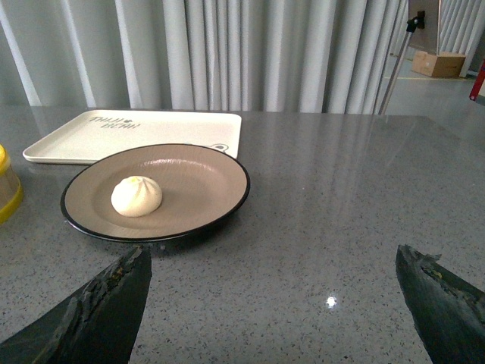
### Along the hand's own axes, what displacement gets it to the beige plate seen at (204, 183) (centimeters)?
6.2 to the left, 14.0 down and 29.2 forward

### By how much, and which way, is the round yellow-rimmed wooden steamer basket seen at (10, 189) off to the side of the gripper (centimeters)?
31.7 to the left

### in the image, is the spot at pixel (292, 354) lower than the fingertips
yes

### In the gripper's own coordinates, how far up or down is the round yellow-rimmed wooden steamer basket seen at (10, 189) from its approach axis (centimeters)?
13.3 down

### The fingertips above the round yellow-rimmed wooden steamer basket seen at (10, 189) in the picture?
no

